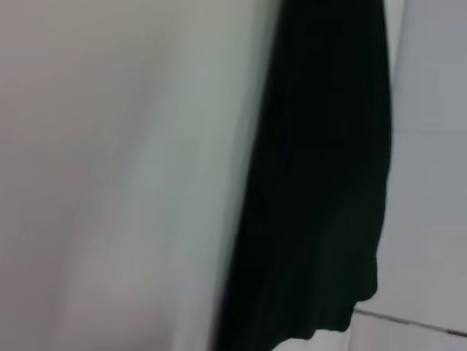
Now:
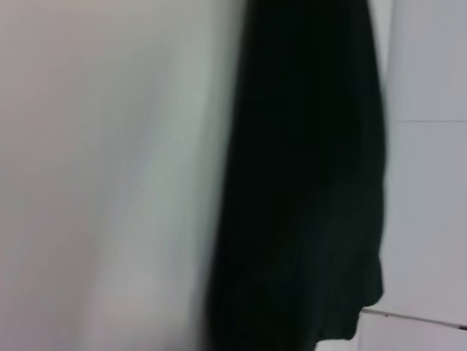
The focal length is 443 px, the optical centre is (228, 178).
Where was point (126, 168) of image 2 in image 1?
[180, 161]
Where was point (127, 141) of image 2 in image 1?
[182, 139]
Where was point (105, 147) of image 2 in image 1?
[168, 144]
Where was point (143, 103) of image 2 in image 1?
[195, 109]
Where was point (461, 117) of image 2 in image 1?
[462, 130]
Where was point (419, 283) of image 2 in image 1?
[412, 287]
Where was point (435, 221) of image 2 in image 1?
[431, 229]
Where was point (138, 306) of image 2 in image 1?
[180, 275]
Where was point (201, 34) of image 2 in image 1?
[240, 51]
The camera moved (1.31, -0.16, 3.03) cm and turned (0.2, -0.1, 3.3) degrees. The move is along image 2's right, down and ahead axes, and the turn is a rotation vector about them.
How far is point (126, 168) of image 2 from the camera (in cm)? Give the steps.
Same point in image 1: (180, 161)
Lens distortion: small
With the camera's turn undone = (180, 161) rotated by (-0.2, 0.1, -3.3) degrees = (180, 165)
Shift in x = 180 - 126 = 54 px
Pixels from centre = 180 - 228 = -48 px
Depth = (focal length · move right - pixels from centre · move ahead) / shift = (443 · 1.31 - (-48) · 3.03) / 54 = (580.33 - (-145.44)) / 54 = 725.77 / 54 = 13.4 cm
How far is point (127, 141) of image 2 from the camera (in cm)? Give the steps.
Same point in image 1: (182, 139)
Lens distortion: small
With the camera's turn undone = (182, 139) rotated by (-0.2, 0.1, -3.3) degrees = (181, 143)
Shift in x = 181 - 127 = 54 px
Pixels from centre = 181 - 228 = -47 px
Depth = (focal length · move right - pixels from centre · move ahead) / shift = (443 · 1.31 - (-47) · 3.03) / 54 = (580.33 - (-142.41)) / 54 = 722.74 / 54 = 13.4 cm
